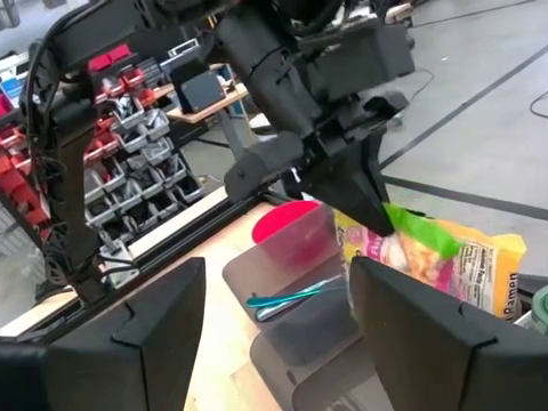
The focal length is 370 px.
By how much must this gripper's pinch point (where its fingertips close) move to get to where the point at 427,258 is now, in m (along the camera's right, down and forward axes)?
(0.100, 0.016, 0.143)

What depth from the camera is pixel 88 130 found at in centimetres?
44.8

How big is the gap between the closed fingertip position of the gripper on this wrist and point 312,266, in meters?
0.432

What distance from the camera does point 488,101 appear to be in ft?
8.915

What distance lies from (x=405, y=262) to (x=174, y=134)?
2.237 metres

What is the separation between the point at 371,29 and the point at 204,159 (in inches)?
145.86

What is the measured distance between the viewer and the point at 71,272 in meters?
0.579

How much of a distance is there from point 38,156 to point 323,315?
0.376 metres

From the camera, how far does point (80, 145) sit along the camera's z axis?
0.448 metres

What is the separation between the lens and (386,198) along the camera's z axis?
0.282m

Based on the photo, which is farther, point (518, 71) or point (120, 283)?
point (518, 71)

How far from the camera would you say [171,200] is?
7.588 feet

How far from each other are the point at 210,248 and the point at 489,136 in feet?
7.268

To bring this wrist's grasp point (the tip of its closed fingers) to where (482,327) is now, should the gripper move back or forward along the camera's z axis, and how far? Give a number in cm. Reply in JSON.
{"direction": "back", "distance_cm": 4.3}

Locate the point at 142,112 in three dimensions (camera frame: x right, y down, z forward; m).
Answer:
(-0.772, -0.544, 2.096)

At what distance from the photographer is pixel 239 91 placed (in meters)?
2.278

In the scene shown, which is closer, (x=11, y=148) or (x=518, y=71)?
(x=11, y=148)

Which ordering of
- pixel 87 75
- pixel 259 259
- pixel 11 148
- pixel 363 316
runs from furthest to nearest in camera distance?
pixel 11 148, pixel 259 259, pixel 87 75, pixel 363 316

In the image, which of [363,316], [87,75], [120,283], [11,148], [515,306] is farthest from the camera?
[11,148]

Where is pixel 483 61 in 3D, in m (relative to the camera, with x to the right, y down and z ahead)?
(1.817, -1.261, 3.377)

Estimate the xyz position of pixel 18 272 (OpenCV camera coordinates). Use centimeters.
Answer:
(-224.4, 58.8, 303.5)

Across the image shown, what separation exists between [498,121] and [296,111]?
2625mm

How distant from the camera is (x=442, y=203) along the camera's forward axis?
1944mm

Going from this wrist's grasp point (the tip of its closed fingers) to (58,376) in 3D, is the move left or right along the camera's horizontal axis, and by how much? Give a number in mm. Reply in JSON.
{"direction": "left", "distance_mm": 22}

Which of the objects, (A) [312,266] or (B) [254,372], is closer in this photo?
(B) [254,372]

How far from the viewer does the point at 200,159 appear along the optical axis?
3.894m

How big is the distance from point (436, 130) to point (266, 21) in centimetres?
263.2
